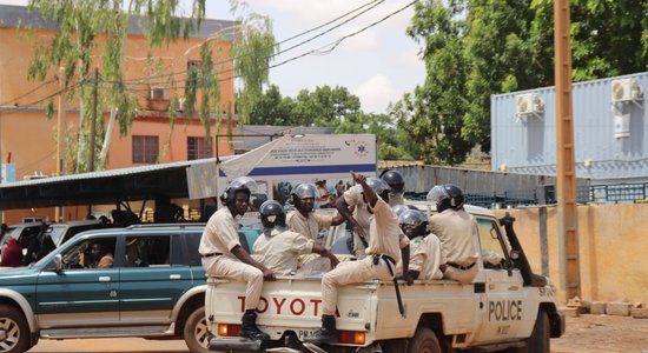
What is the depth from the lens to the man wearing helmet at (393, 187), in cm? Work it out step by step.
Opposite edges: (389, 169), (399, 204)
Physical size parallel to the image plane ~ 39.2 cm
Size in the image = sqrt((399 - 389)**2 + (204 - 169)**2) = 36 px
Focal length ~ 1070 px
Distance from the camera = focal length * physical size / size in the image = 1070 * 39.2 / 36 = 1165.1 cm
